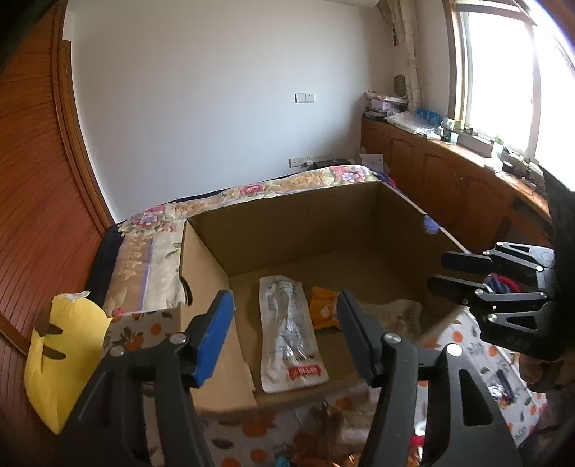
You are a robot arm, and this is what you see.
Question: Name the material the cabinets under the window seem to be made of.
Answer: Brown wood.

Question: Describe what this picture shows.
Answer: An open cardboard box with a few packages inside sits on a patterned cloth in a room with wooden cabinets and a bright window, with black gripper parts in the foreground and at the right.

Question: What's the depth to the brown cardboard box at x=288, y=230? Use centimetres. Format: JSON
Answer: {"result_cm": 32.6}

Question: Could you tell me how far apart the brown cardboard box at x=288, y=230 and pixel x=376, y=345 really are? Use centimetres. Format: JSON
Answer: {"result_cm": 26.3}

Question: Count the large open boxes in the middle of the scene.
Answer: There is one large open box.

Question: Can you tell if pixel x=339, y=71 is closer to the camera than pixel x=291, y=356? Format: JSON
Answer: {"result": false}

